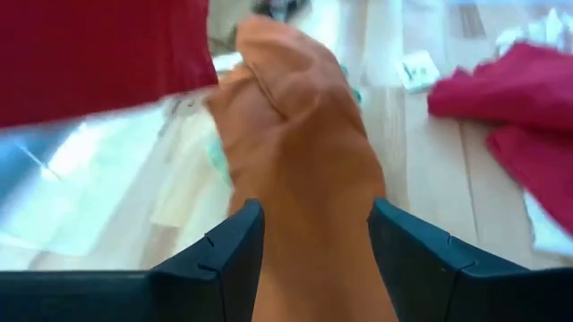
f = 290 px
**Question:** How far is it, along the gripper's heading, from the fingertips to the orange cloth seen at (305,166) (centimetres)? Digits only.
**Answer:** 8.9

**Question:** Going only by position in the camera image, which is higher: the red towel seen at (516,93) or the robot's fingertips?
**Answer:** the red towel seen at (516,93)

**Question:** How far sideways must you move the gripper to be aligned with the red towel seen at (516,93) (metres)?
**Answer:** right by 0.147

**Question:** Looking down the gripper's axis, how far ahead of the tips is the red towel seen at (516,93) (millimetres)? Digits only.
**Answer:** 108

